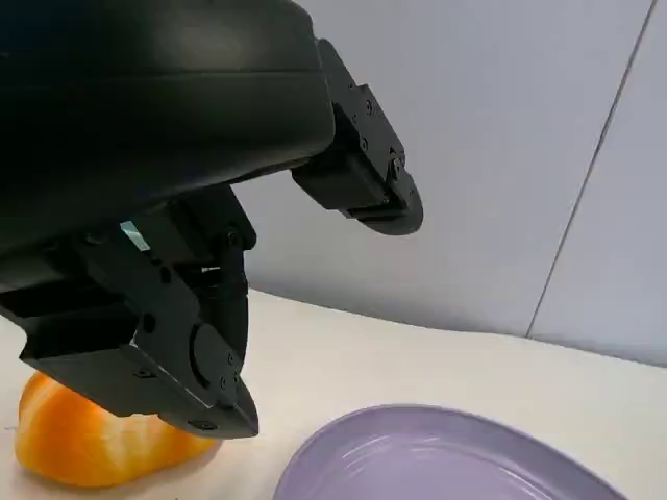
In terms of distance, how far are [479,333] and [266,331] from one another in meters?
0.27

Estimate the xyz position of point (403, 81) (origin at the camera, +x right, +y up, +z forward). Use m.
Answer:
(0.070, 0.185, 0.444)

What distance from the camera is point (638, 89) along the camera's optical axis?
0.43 m

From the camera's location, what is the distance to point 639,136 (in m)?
0.44

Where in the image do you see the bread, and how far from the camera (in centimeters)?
(95,449), 18.5 centimeters

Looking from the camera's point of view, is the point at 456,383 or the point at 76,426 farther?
the point at 456,383

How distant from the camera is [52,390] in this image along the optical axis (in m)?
0.19

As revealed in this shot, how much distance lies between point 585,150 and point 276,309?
38.5 centimetres

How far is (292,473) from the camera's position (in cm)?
19.5

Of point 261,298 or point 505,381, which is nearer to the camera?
point 505,381

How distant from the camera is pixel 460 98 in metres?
0.45

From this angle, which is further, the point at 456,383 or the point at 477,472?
the point at 456,383

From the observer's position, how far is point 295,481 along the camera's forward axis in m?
0.20

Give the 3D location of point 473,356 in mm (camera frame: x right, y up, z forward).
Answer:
(142, -112, 434)

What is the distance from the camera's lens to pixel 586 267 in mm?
492

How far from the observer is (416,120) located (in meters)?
0.46

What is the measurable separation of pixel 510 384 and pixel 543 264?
17.7 cm

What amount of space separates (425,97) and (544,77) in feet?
0.41
